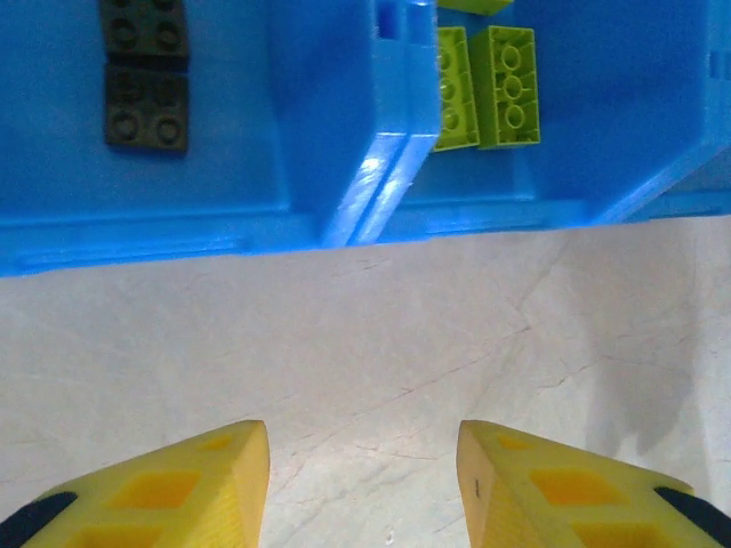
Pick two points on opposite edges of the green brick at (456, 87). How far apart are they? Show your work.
True span ≈ 6.5 cm
Edges: (456, 27), (456, 147)
Span in pixels = 147 − 27 = 120 px
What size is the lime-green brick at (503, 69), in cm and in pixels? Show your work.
True span ≈ 6.6 cm
Edges: (501, 27), (507, 147)
Span in pixels = √((507 − 501)² + (147 − 27)²) = 120 px
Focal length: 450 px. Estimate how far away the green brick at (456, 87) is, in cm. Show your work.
Depth = focal length × true span / span in pixels = 450 × 6.5 / 120 = 24.4 cm
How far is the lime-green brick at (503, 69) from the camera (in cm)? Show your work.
Depth = focal length × true span / span in pixels = 450 × 6.6 / 120 = 24.8 cm
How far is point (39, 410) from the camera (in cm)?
19.5
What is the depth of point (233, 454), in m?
0.074
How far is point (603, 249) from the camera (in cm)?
32.8
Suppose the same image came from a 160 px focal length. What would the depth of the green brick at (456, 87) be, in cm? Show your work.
Depth = focal length × true span / span in pixels = 160 × 6.5 / 120 = 8.7 cm
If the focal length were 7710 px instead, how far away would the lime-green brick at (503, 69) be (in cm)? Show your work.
Depth = focal length × true span / span in pixels = 7710 × 6.6 / 120 = 424.1 cm
